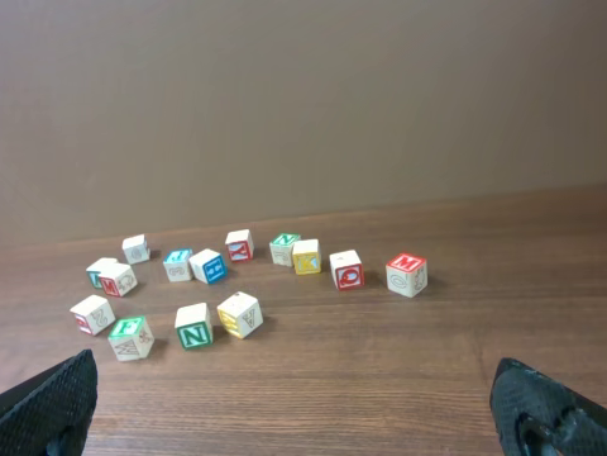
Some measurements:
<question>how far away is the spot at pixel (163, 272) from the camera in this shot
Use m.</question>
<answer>0.546 metres</answer>
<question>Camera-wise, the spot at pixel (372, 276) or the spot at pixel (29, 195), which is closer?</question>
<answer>the spot at pixel (372, 276)</answer>
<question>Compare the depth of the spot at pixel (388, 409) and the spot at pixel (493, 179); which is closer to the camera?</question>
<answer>the spot at pixel (388, 409)</answer>
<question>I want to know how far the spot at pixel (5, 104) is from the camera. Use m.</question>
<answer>0.609 metres</answer>
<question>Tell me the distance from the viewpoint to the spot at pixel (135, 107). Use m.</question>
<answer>0.588 metres</answer>
